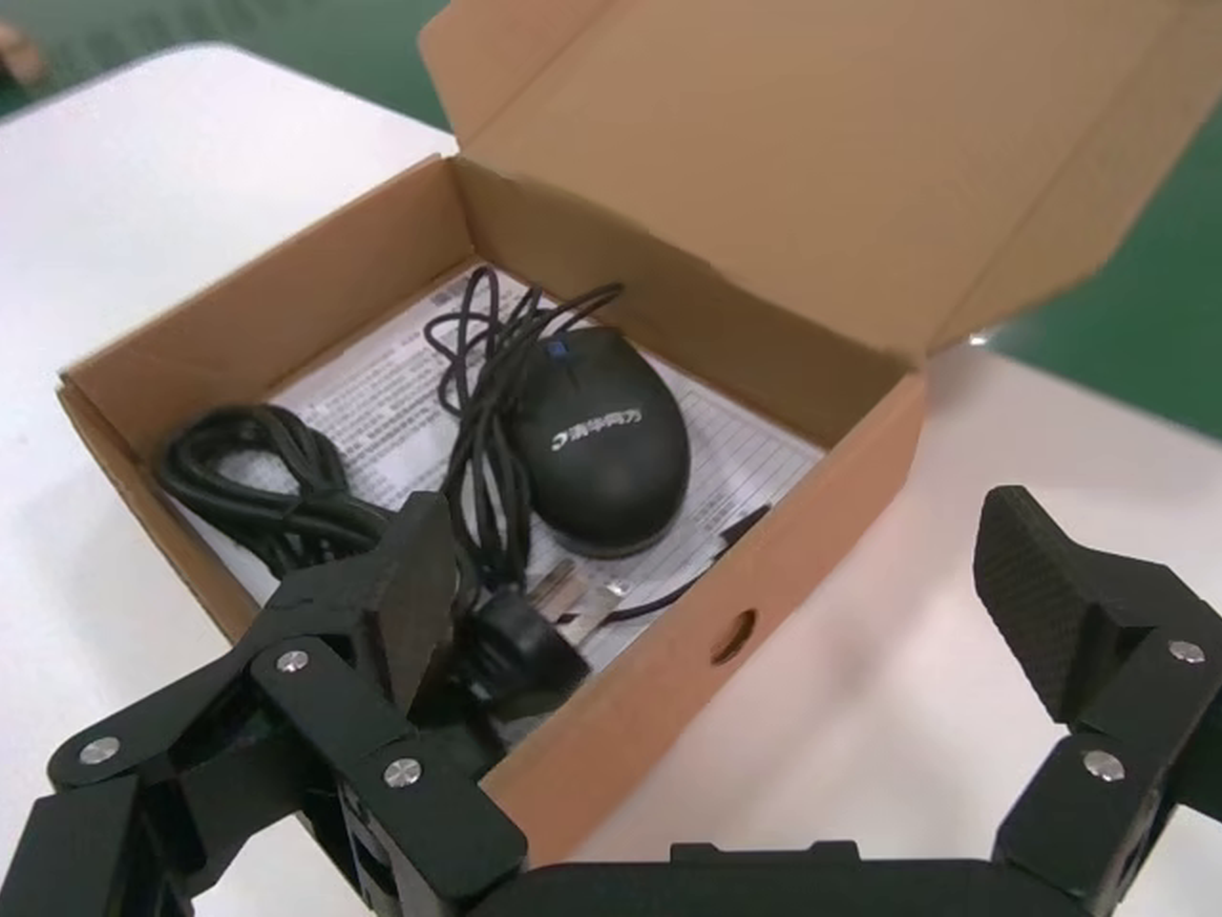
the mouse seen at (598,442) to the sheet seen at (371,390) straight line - 130 millimeters
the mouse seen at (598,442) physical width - 58 millimeters
